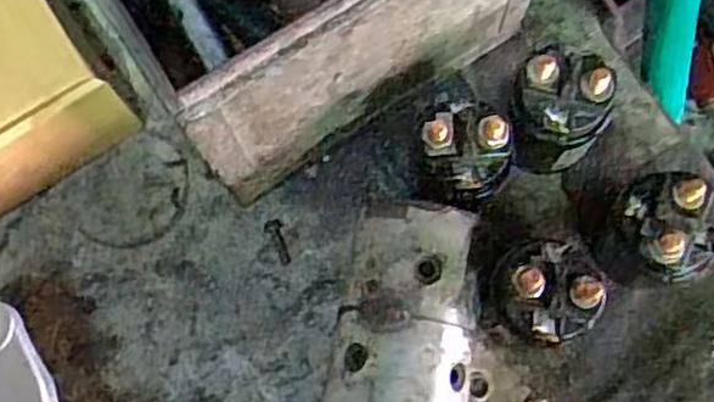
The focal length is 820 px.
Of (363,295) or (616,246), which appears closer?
(363,295)

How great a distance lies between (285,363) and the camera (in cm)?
42.5

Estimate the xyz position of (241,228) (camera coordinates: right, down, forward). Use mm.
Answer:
(-63, 15, 444)

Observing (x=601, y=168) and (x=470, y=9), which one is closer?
(x=470, y=9)

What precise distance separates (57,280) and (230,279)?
0.093 meters

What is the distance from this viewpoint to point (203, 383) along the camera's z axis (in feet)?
1.396

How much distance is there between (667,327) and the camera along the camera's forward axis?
0.421 m

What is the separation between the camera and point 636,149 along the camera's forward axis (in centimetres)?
44.7

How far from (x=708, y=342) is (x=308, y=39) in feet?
0.851

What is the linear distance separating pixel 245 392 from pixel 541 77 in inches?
8.53

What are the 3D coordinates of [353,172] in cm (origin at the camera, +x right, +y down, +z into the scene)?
(-0.2, -1.6, 45.0)

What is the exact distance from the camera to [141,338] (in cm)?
43.2

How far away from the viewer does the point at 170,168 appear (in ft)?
1.481

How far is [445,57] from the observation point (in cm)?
43.0

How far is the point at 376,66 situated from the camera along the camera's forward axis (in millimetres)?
376

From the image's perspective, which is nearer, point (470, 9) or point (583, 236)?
point (470, 9)

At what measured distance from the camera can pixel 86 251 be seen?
0.443 meters

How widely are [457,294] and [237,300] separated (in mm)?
127

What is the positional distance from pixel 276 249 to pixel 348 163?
6.1 centimetres

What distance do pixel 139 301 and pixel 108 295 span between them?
0.017 metres

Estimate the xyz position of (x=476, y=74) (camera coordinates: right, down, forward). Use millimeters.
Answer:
(68, -71, 463)
